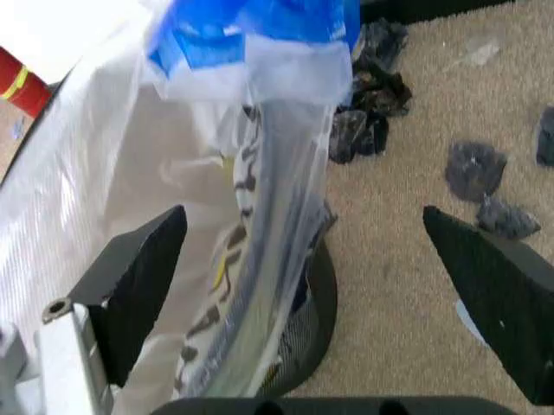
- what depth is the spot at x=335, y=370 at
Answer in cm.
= 33.8
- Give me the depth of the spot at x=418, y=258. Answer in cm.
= 33.7
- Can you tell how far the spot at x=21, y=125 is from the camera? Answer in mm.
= 836
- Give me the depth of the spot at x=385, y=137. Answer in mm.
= 394
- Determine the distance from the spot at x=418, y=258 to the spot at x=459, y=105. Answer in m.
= 0.169
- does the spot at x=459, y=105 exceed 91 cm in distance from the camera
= No
